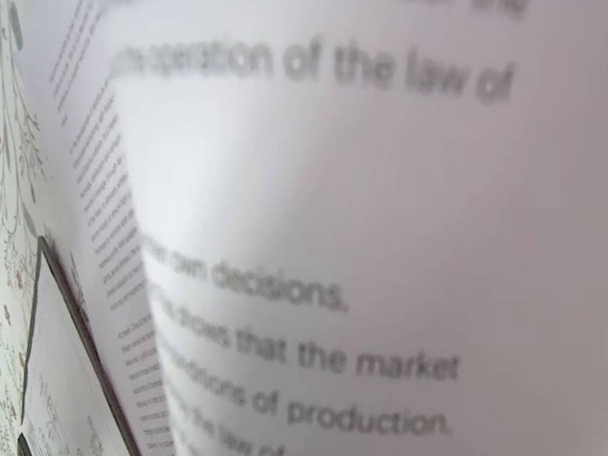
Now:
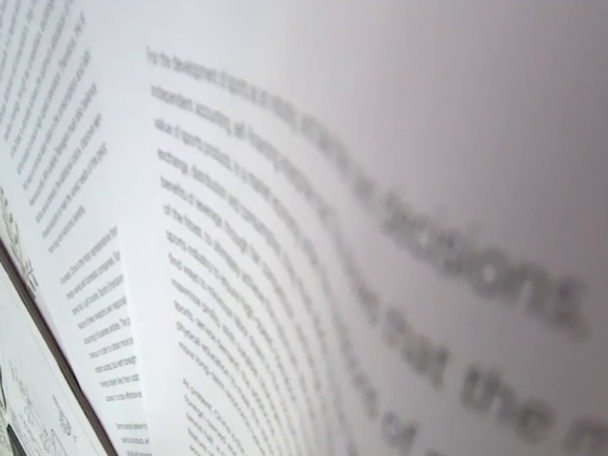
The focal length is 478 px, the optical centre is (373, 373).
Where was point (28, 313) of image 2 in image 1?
[79, 339]
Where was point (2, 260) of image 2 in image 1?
[58, 282]
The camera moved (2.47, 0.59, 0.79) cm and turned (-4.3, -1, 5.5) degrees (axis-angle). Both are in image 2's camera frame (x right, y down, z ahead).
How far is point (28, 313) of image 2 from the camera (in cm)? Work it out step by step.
In image 1: (79, 339)
Lens distortion: small
Without the rotation = (79, 339) rotated by (4.3, 1, -5.5) degrees = (85, 331)
Shift in x = 85 - 28 = 57 px
Pixels from centre = 85 - 373 = -288 px
Depth = (focal length · move right - pixels from centre · move ahead) / shift = (478 · 2.47 - (-288) · 0.79) / 57 = (1180.66 - (-227.52)) / 57 = 1408.18 / 57 = 24.7 cm
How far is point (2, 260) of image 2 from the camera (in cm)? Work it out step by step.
In image 1: (58, 282)
Lens distortion: small, but non-square pixels can throw off triangulation
Depth by eye ≈ 25.1 cm
